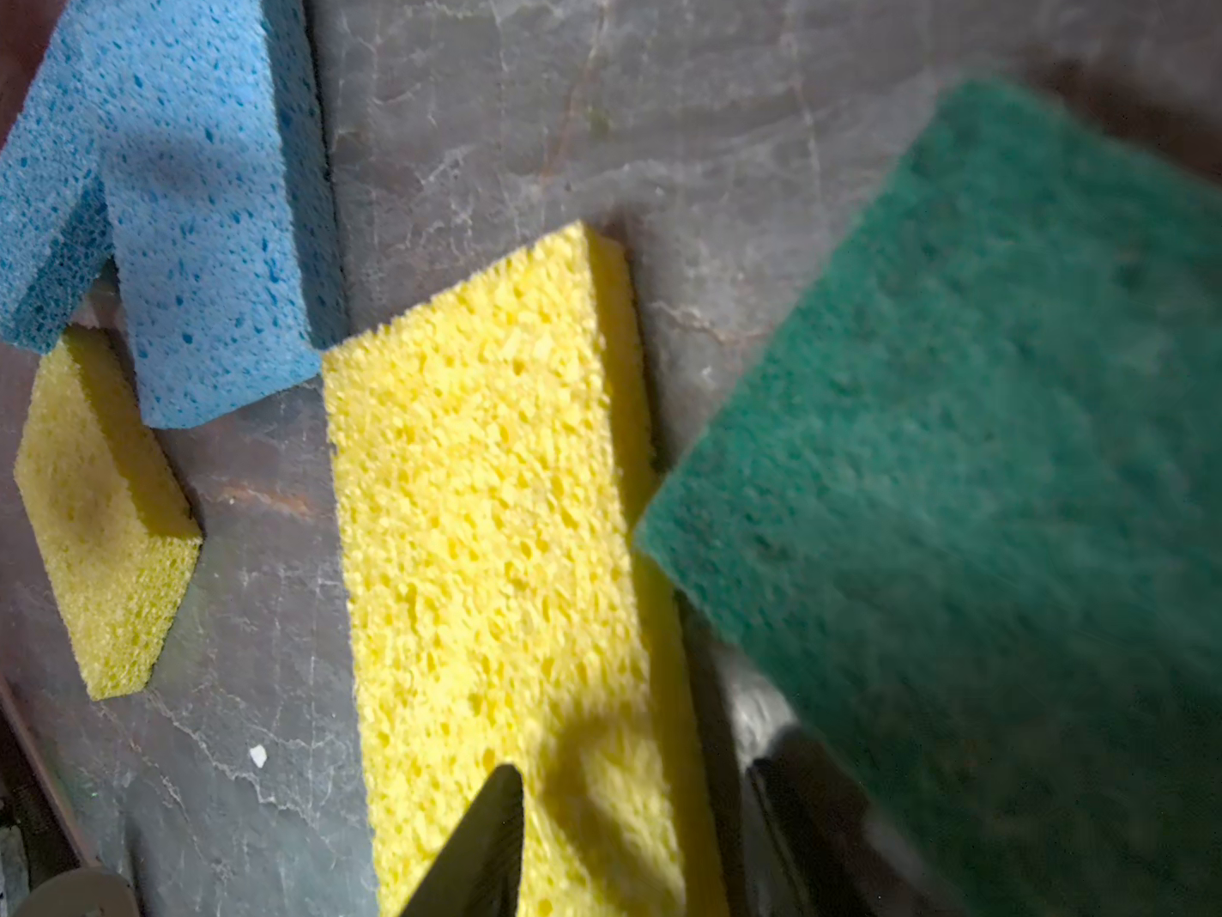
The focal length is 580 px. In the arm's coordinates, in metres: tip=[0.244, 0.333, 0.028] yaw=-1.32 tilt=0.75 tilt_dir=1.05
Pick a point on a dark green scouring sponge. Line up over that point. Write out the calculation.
Dark green scouring sponge: at (1103, 505)
Going straight down, the gripper lands at: (614, 803)
Error right in the image ≈ 0.062 m
Error up in the image ≈ 0.046 m
Image right, in the arm's axes = (cos(yaw), sin(yaw)) = (cos(-1.32), sin(-1.32)) = (0.248, -0.969)
Image up, in the arm's axes = (-sin(yaw), cos(yaw)) = (0.969, 0.248)
Move = error right × image right + error up × image up = 0.062 × (0.248, -0.969) + 0.046 × (0.969, 0.248) = (0.060, -0.049) m
New position = tip + move = (0.244, 0.333) + (0.060, -0.049) = (0.304, 0.284) m
Distance to move = √(0.060² + (-0.049)²) = 0.077 m
Lined up already (within 0.02 m)? 0.077 ≥ 0.02, so no
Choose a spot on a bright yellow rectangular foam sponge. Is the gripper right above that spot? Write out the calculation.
Bright yellow rectangular foam sponge: at (489, 550)
Going straight down, the gripper lands at: (614, 803)
Error right in the image ≈ -0.026 m
Error up in the image ≈ 0.038 m
Image right, in the arm's axes = (cos(yaw), sin(yaw)) = (cos(-1.32), sin(-1.32)) = (0.248, -0.969)
Image up, in the arm's axes = (-sin(yaw), cos(yaw)) = (0.969, 0.248)
Move = error right × image right + error up × image up = -0.026 × (0.248, -0.969) + 0.038 × (0.969, 0.248) = (0.030, 0.035) m
New position = tip + move = (0.244, 0.333) + (0.030, 0.035) = (0.274, 0.368) m
Distance to move = √(0.030² + 0.035²) = 0.046 m
Lined up (within 0.02 m)? 0.046 ≥ 0.02, so no
